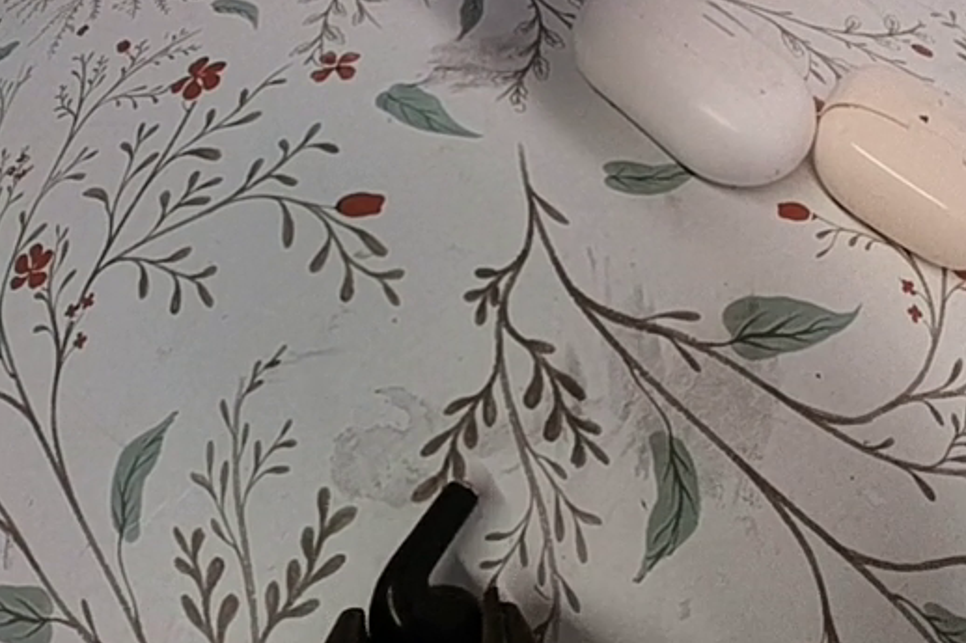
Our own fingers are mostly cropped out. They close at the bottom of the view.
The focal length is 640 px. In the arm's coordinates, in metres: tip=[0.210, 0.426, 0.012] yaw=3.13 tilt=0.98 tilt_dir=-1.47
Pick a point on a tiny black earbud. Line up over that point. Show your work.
Tiny black earbud: at (424, 627)
Where the gripper would land: (428, 631)
Gap right in the image ≈ 0.000 m
Gap up in the image ≈ 0.001 m
Image right, in the arm's axes = (cos(yaw), sin(yaw)) = (cos(3.13), sin(3.13)) = (-1.000, 0.012)
Image up, in the arm's axes = (-sin(yaw), cos(yaw)) = (-0.012, -1.000)
Move = gap right × image right + gap up × image up = 0.000 × (-1.000, 0.012) + 0.001 × (-0.012, -1.000) = (0.000, -0.001) m
New position = tip + move = (0.210, 0.426) + (0.000, -0.001) = (0.210, 0.425) m
Length of the move = √(0.000² + (-0.001)²) = 0.001 m
Already lined up (within 0.02 m)? 0.001 < 0.02, so yes
